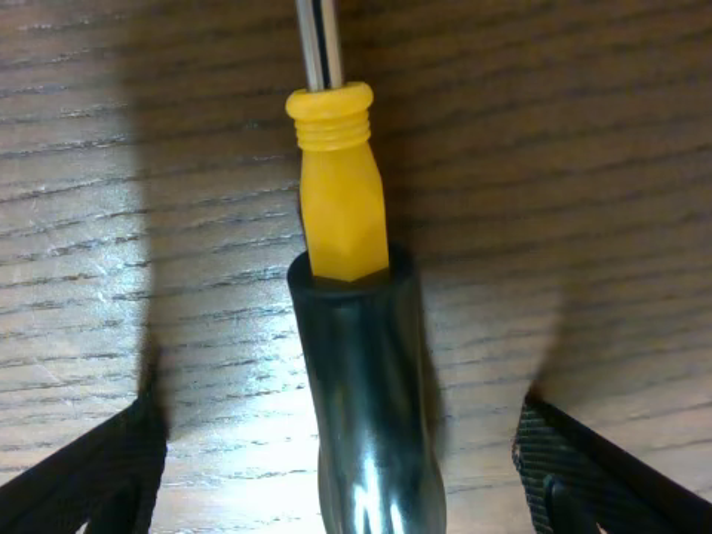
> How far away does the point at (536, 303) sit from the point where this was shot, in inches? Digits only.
3.3
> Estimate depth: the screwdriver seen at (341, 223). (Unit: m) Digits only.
0.060
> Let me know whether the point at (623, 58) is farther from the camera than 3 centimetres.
Yes
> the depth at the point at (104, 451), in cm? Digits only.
7.4
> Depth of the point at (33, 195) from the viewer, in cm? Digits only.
7.2
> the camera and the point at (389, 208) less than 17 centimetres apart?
Yes
